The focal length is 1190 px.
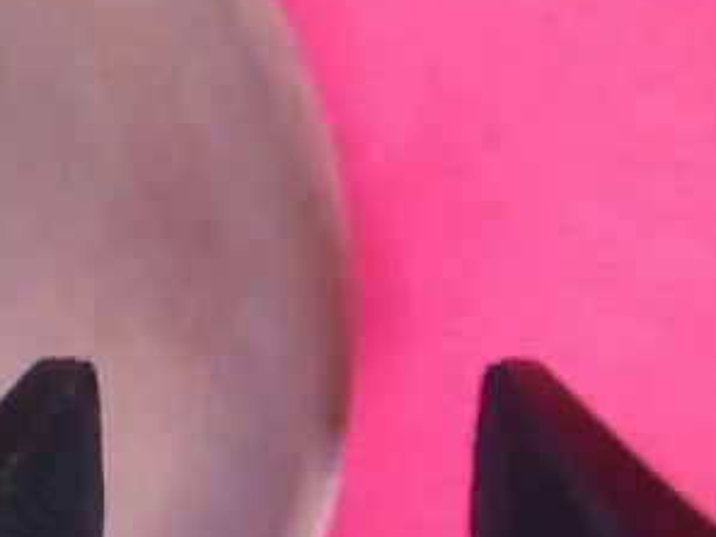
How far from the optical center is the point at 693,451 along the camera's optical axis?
0.140m

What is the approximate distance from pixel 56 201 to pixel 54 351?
20 millimetres

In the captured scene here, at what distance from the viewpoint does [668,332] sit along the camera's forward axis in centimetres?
13.7

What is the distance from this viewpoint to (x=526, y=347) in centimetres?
14.0

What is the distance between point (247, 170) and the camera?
13.3 cm

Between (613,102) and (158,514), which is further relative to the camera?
(158,514)

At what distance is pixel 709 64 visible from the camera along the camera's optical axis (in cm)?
12.7

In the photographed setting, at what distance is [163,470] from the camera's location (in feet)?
0.490

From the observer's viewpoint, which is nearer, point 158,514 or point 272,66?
point 272,66

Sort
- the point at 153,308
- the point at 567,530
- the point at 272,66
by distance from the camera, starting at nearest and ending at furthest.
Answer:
the point at 567,530 < the point at 272,66 < the point at 153,308

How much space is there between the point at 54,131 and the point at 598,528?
0.081 m

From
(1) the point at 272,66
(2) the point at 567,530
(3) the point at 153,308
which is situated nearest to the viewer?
(2) the point at 567,530

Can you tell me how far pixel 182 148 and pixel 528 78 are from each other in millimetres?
40

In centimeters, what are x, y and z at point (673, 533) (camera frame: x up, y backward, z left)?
(-1.8, -8.9, -2.2)

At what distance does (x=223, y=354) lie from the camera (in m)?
0.142

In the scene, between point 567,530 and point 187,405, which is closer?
point 567,530

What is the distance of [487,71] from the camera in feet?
0.432

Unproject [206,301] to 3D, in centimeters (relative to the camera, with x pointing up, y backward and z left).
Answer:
(-0.4, -14.1, 1.8)

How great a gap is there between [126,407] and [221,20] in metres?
0.051

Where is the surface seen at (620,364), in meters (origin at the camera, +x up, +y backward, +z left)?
(-0.010, -0.139, -0.029)

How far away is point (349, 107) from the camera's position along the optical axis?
136 mm

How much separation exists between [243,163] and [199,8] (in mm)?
18
